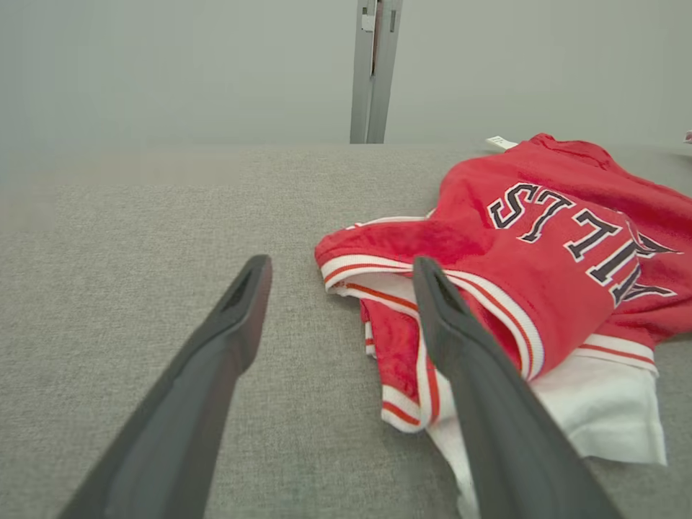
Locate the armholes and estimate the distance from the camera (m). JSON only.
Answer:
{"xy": [375, 285], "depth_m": 0.210}

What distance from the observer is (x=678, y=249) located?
11.20 inches

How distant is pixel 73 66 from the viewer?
58.6cm

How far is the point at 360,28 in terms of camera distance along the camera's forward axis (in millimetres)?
627

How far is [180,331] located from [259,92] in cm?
59.9

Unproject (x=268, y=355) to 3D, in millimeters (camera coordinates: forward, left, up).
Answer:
(195, 43, -53)

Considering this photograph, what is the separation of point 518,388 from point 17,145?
3.091ft

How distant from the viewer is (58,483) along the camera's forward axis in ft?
0.473

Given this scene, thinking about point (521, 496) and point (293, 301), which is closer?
point (521, 496)

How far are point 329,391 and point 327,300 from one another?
0.195 ft

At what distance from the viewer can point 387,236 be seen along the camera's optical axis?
21.6 centimetres

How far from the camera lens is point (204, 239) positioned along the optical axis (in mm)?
264

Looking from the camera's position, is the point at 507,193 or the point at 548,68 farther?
the point at 548,68

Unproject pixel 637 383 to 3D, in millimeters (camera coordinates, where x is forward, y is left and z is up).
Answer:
(170, -140, -60)

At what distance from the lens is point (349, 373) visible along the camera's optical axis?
0.192 meters

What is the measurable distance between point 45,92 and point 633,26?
46.07 inches

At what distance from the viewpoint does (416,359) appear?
0.172 meters

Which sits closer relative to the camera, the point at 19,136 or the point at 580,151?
the point at 580,151
